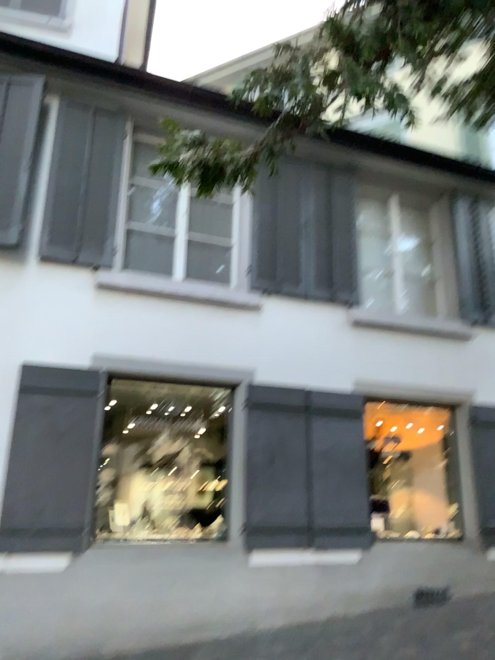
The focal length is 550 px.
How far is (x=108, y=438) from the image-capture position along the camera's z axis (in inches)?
179

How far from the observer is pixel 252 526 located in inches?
187

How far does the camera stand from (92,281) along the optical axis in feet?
15.9

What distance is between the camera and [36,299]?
183 inches

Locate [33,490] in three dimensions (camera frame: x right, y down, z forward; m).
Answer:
(-1.63, 1.28, 4.22)

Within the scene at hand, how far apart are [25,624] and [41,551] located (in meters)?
0.48

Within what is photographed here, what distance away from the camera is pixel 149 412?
4.78 meters

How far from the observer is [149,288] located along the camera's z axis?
16.2 feet

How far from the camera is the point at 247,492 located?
4.77 m

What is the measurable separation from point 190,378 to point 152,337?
509 millimetres

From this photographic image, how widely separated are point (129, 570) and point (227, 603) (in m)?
0.84

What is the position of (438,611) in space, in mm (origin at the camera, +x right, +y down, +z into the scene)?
(1489, 2236, 4273)

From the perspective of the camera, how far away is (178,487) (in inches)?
184

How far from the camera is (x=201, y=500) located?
4.72 m

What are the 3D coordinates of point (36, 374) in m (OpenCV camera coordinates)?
(-1.70, 0.41, 4.45)

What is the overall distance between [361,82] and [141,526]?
171 inches
